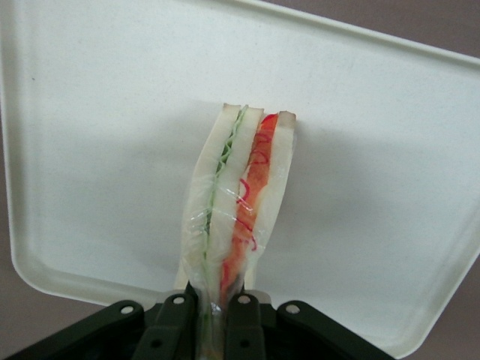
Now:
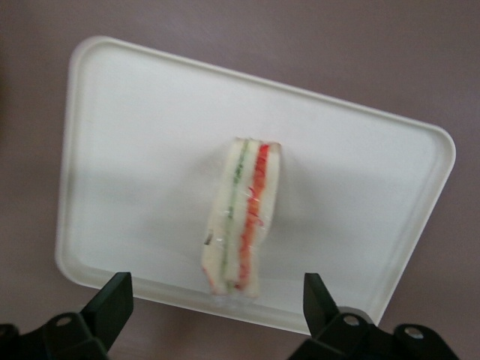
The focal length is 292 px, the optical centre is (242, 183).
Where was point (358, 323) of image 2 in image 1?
on the gripper
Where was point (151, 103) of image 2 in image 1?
[114, 51]
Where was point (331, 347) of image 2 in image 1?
on the gripper
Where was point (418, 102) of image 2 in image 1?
out of view
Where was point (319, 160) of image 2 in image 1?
[356, 129]
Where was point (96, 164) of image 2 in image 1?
[48, 140]
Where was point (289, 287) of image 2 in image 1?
[310, 295]
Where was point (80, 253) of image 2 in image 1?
[43, 254]
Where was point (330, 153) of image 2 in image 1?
[371, 118]
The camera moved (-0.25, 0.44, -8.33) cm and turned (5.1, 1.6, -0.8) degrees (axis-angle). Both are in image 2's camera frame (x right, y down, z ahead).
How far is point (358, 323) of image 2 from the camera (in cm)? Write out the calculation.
Match in image 1: it moves with the camera, so can't triangulate
Depth by eye ≈ 10.1 cm
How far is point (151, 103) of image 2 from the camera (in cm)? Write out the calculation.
Match in image 1: (114, 51)
Lens distortion: small
Without the rotation = (114, 51) rotated by (-5.1, -1.6, 0.8) degrees = (111, 78)
Parallax in x = 111 − 151 = -40 px
Pixels from centre = 111 − 242 = -131 px
Depth = (focal length × move right − pixels from centre × move ahead) ÷ parallax = (292 × (-0.25) − (-131) × (-8.33)) ÷ (-40) = (-73 − 1091.23) ÷ (-40) = -1164.23 ÷ (-40) = 29.1 cm
